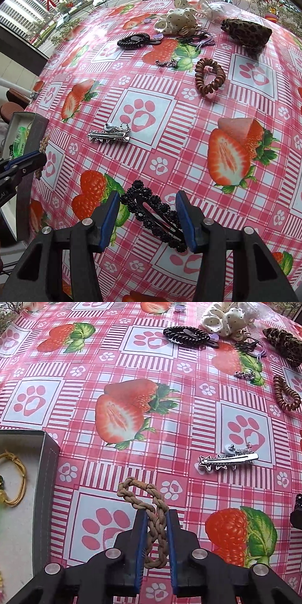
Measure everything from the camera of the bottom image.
more distant of the point at (294, 503) / the point at (54, 363)	The point at (54, 363).
the point at (122, 513) or the point at (76, 403) in front	The point at (122, 513).
more distant: the point at (57, 529) or the point at (81, 386)	The point at (81, 386).
the point at (24, 484) depth from viewpoint	16.0 centimetres.
d(the point at (54, 363), the point at (24, 484))	16.0 centimetres.
Distance (the point at (57, 529), the point at (76, 403))	13.1 centimetres.
